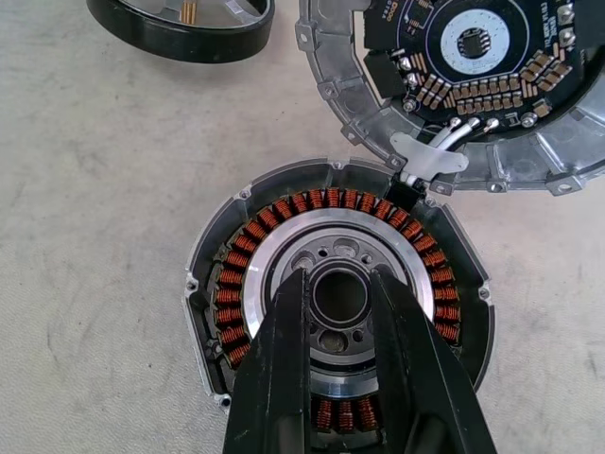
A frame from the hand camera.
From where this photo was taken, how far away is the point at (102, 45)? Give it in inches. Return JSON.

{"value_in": 6.5}

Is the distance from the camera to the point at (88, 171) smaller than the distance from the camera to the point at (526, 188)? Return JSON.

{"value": false}

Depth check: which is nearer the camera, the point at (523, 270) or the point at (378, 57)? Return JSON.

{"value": "point at (378, 57)"}

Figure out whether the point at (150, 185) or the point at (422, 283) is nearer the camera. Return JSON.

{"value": "point at (422, 283)"}

